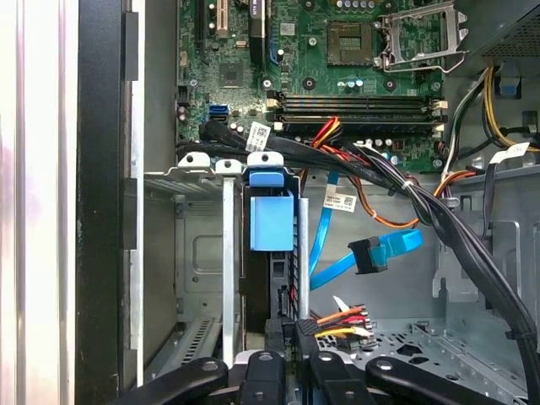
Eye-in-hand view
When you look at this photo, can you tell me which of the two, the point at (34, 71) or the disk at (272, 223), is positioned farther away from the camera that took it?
It's the point at (34, 71).
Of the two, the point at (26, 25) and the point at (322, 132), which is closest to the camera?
Looks like the point at (322, 132).
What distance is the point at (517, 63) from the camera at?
Depth: 29.6 centimeters.
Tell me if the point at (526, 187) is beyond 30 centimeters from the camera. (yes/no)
no
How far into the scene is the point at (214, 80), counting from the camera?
The camera is 30.2 centimeters from the point at (214, 80).
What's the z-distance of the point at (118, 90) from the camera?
The camera is 14.4 centimeters from the point at (118, 90).
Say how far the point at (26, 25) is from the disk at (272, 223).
About 33.2 centimeters.
